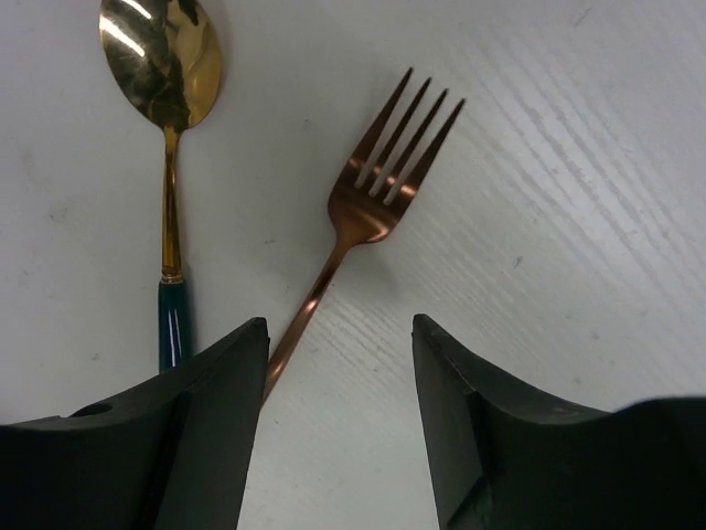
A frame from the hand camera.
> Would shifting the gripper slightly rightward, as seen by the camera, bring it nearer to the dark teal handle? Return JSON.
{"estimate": "no"}
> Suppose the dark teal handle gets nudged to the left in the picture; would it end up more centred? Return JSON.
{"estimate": "no"}
